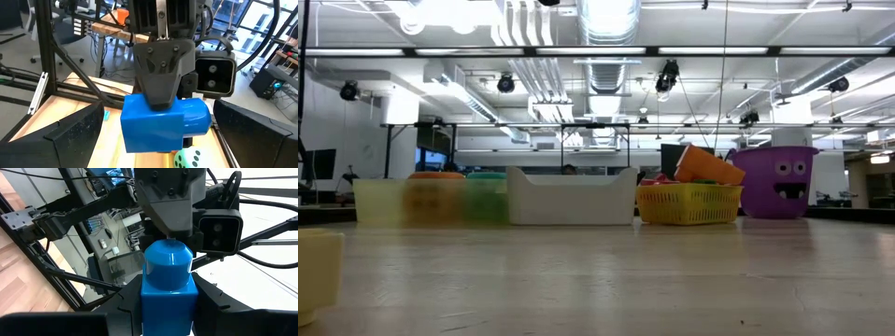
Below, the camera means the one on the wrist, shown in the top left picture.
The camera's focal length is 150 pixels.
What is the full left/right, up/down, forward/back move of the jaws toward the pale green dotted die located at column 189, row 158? 11.0cm to the right; 30.7cm down; 24.2cm forward
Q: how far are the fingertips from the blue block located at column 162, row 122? 2.1cm
